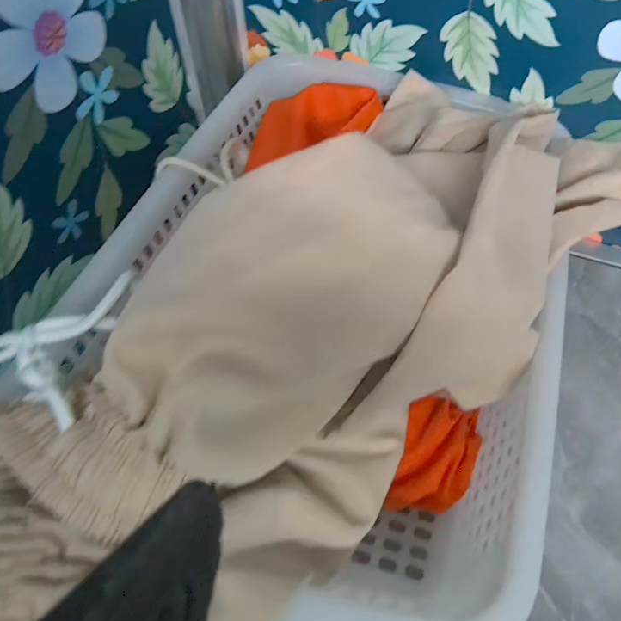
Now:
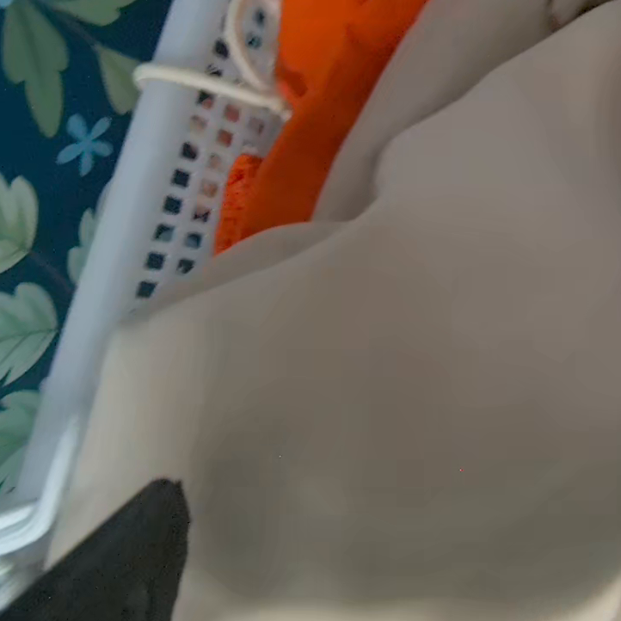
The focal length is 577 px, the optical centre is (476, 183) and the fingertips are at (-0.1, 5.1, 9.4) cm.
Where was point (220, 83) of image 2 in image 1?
[212, 174]
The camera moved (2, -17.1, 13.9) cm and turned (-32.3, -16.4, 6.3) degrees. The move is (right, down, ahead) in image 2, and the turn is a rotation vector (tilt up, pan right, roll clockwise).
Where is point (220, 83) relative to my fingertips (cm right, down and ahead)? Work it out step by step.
Match in image 1: (212, 174)
Lens distortion: small
With the camera's turn undone = (212, 174) rotated by (32.3, 16.4, -6.3) degrees = (351, -152)
Parallax in y = -152 − 83 = -235 px
Pixels from centre = -152 − 183 = -335 px
Depth = (focal length × move down − pixels from centre × move ahead) / parallax = (577 × (-17.1) − (-335) × 13.9) / (-235) = (-9866.7 − (-4656.5)) / (-235) = -5210.2 / (-235) = 22.2 cm
Right of the camera ≈ -9.8 cm
Down from the camera ≈ -3.6 cm
Offset = (right, down, depth) − fingertips = (-9.8, -3.6, 22.2) − (-0.1, 5.1, 9.4) = (-9.7, -8.7, 12.8) cm
Between the fingers? no
